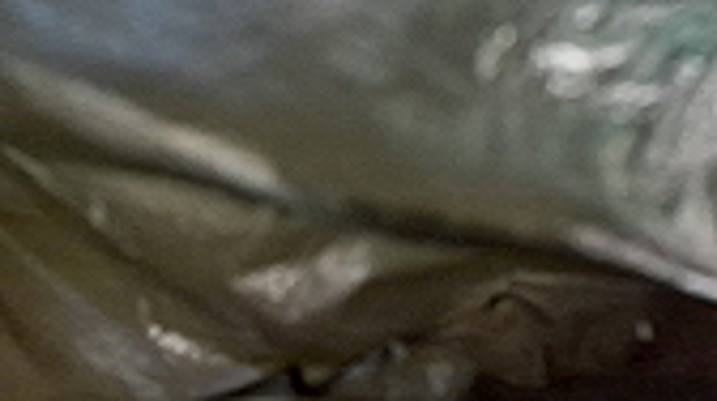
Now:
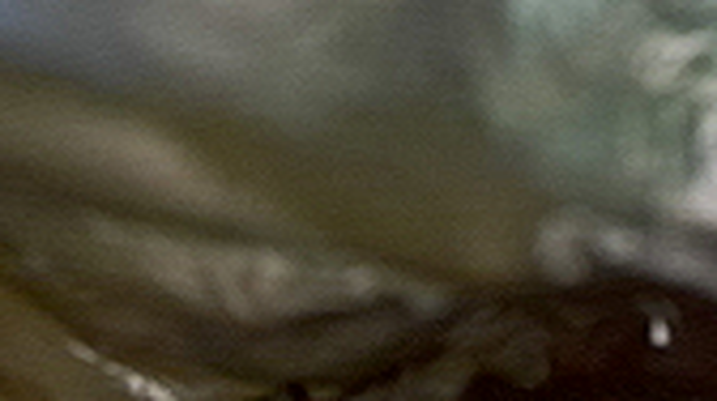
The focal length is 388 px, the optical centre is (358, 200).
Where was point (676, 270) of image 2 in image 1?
out of view
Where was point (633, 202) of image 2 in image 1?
out of view
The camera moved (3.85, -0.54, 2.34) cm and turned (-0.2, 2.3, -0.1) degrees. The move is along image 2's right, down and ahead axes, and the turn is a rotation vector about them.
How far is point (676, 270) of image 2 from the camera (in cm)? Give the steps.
Same point in image 1: out of view, so can't triangulate
Estimated depth ≈ 12.0 cm
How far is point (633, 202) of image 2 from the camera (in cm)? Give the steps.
Same point in image 1: out of view, so can't triangulate
Estimated depth ≈ 11.9 cm
